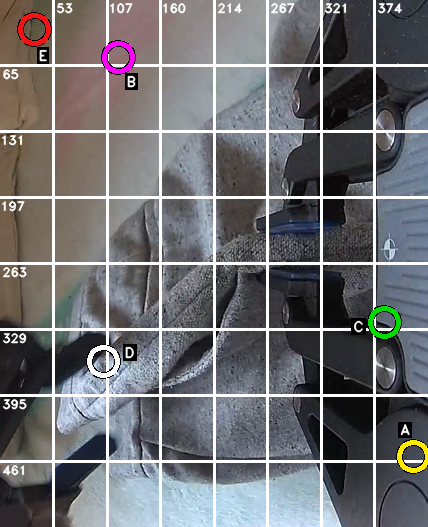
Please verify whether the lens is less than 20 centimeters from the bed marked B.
no
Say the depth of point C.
Close to 6.3 centimeters.
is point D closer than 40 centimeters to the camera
yes
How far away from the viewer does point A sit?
Around 5.2 centimeters.
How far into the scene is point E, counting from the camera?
Roughly 77.5 centimeters.
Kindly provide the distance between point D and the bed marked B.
~40.5 centimeters
